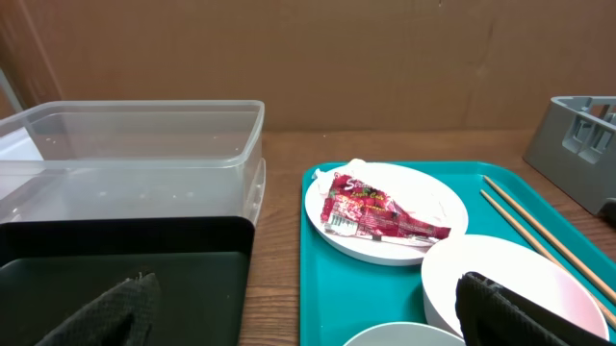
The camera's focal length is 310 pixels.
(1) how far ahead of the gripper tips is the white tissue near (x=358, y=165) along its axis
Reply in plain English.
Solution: Estimated 0.323 metres.
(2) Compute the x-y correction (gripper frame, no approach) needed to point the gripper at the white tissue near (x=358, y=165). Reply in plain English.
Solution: You'd move 0.068 metres to the right and 0.108 metres down.
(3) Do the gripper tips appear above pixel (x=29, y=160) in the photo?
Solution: No.
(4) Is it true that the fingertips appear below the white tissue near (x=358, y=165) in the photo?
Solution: Yes.
